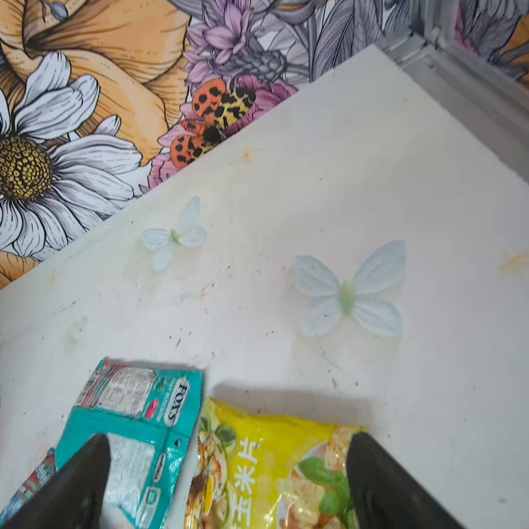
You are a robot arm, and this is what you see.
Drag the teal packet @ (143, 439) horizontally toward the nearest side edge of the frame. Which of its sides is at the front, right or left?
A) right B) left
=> B
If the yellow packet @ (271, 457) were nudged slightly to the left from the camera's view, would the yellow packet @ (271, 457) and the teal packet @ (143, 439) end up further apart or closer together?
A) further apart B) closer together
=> B
